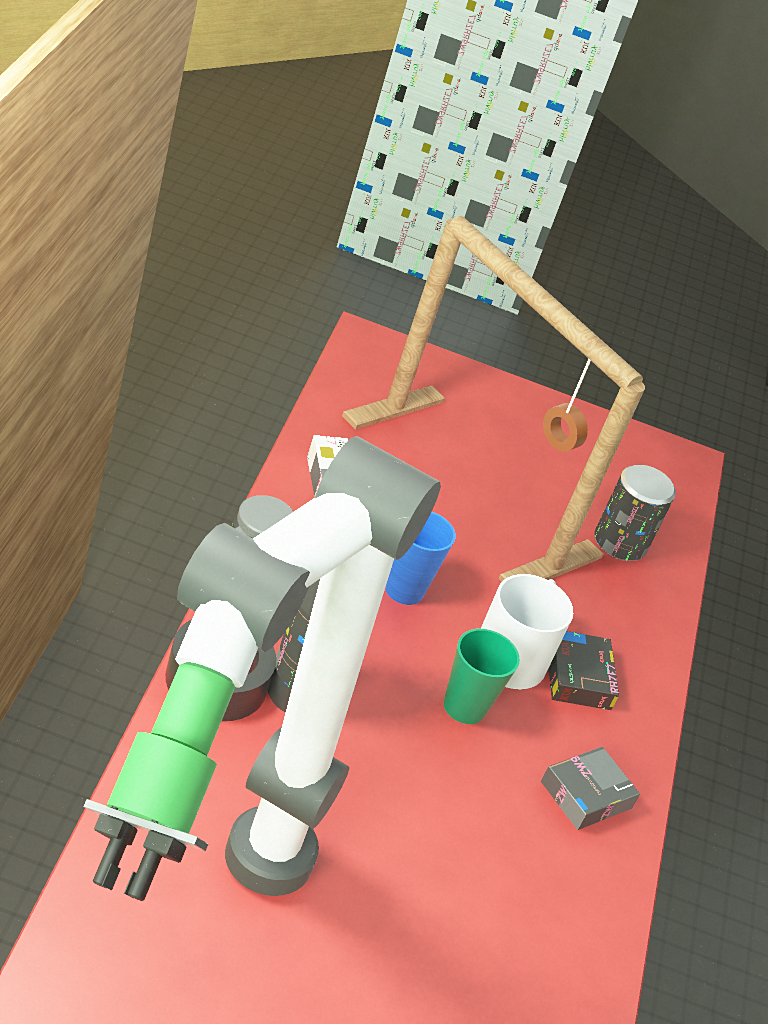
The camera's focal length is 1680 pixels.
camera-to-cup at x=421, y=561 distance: 1.96 m
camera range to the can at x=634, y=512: 2.13 m
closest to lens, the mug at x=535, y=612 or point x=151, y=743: point x=151, y=743
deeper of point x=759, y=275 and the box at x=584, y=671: point x=759, y=275
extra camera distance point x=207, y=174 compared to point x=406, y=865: 2.32 m
